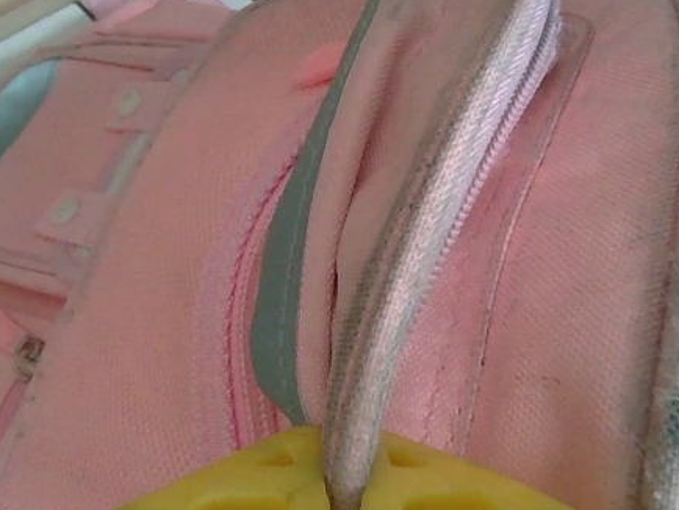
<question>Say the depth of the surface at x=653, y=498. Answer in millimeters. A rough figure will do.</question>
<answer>The camera is 81 mm from the surface at x=653, y=498.</answer>
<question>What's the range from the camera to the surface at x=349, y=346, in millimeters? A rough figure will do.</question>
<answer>It's about 79 mm away.</answer>
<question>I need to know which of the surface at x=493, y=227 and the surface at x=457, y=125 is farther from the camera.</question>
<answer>The surface at x=493, y=227 is farther.</answer>
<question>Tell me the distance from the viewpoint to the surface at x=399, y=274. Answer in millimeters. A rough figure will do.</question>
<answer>Maybe 79 mm.</answer>
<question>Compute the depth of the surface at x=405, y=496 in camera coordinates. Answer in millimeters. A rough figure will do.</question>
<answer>I'd say 72 mm.</answer>
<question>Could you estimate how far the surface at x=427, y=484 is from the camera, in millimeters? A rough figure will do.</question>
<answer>Depth: 74 mm.</answer>
